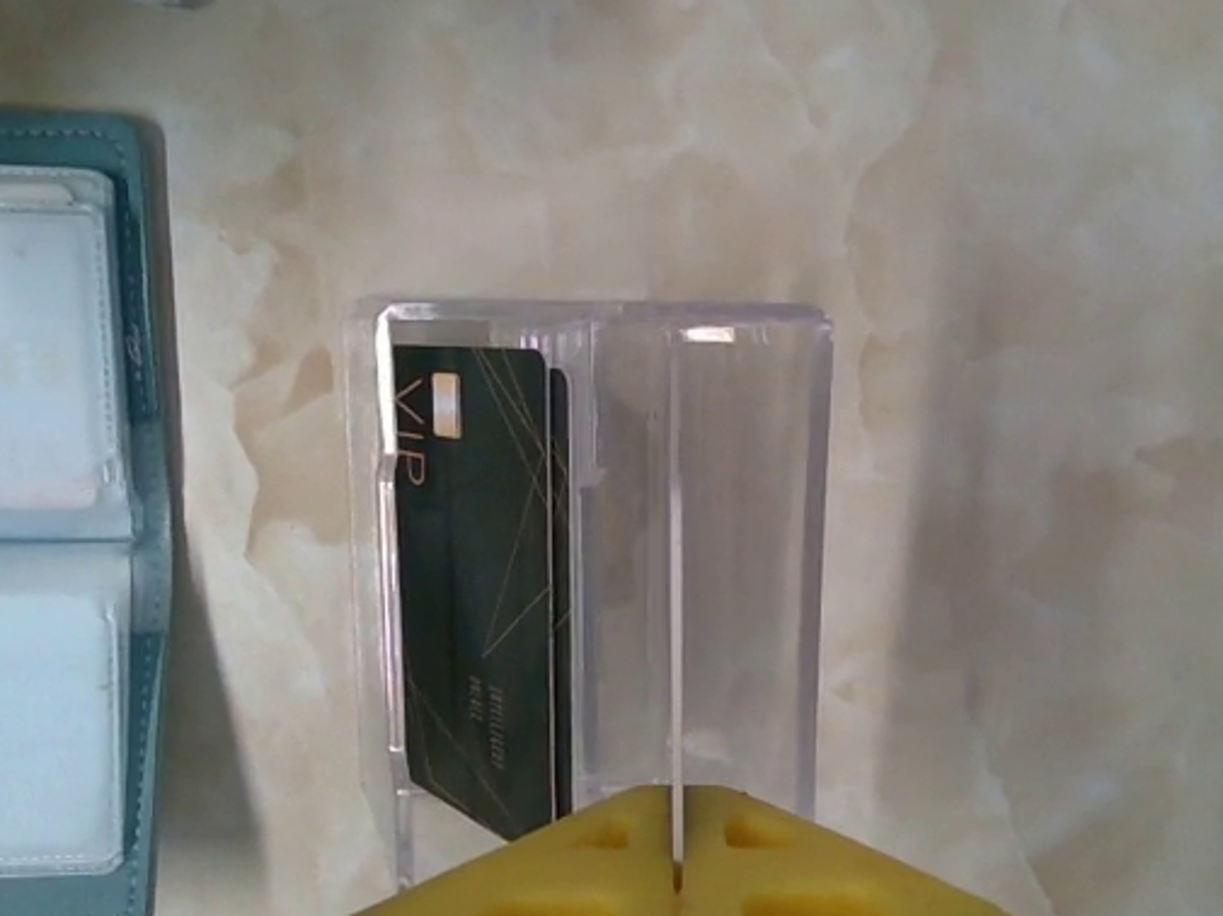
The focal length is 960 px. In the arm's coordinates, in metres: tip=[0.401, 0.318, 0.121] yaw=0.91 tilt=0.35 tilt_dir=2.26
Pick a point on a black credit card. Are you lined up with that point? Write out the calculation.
Black credit card: at (478, 408)
Spot straight below the gripper: (648, 652)
Offset right in the picture ≈ -0.027 m
Offset up in the picture ≈ 0.040 m
Picture right, in the arm's axes = (cos(yaw), sin(yaw)) = (cos(0.91), sin(0.91)) = (0.614, 0.790)
Picture up, in the arm's axes = (-sin(yaw), cos(yaw)) = (-0.790, 0.614)
Move = offset right × picture right + offset up × picture up = -0.027 × (0.614, 0.790) + 0.040 × (-0.790, 0.614) = (-0.048, 0.003) m
Target = tip + move = (0.401, 0.318) + (-0.048, 0.003) = (0.353, 0.321) m
Distance to move = √((-0.048)² + 0.003²) = 0.048 m
Lined up (within 0.02 m)? 0.048 ≥ 0.02, so no
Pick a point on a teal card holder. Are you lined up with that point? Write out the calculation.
Teal card holder: at (37, 546)
Spot straight below the gripper: (648, 652)
Offset right in the picture ≈ -0.115 m
Offset up in the picture ≈ 0.013 m
Picture right, in the arm's axes = (cos(yaw), sin(yaw)) = (cos(0.91), sin(0.91)) = (0.614, 0.790)
Picture up, in the arm's axes = (-sin(yaw), cos(yaw)) = (-0.790, 0.614)
Move = offset right × picture right + offset up × picture up = -0.115 × (0.614, 0.790) + 0.013 × (-0.790, 0.614) = (-0.081, -0.083) m
Target = tip + move = (0.401, 0.318) + (-0.081, -0.083) = (0.320, 0.235) m
Distance to move = √((-0.081)² + (-0.083)²) = 0.116 m
Lined up (within 0.02 m)? 0.116 ≥ 0.02, so no
